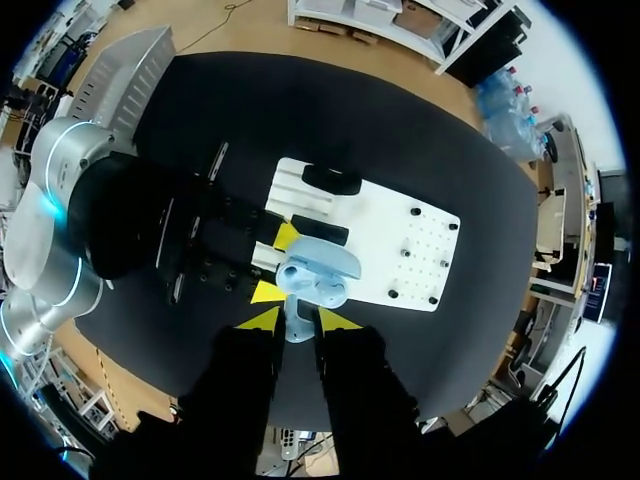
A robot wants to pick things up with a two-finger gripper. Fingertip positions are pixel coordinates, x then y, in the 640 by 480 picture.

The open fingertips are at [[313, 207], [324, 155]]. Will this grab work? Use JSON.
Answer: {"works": true}

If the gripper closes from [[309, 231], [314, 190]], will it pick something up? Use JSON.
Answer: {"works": false, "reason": "finger_hits_object"}

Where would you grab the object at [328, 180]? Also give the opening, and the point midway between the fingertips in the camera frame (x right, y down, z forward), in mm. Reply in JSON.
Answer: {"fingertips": [[323, 202], [333, 165]], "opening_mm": 49, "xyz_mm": [26, -61, 255]}

